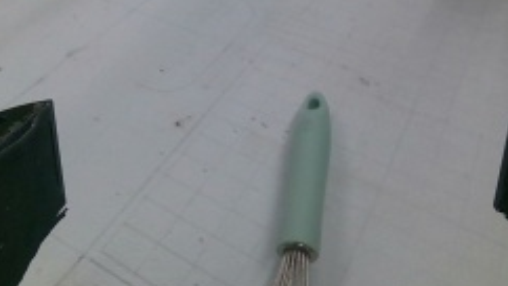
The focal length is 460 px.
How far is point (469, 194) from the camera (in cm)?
28.2
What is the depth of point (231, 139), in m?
0.309
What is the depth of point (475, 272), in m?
0.246
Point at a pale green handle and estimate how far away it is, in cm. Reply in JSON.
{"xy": [311, 131], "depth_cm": 29.4}
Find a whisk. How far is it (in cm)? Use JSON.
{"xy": [299, 238], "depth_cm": 22.9}
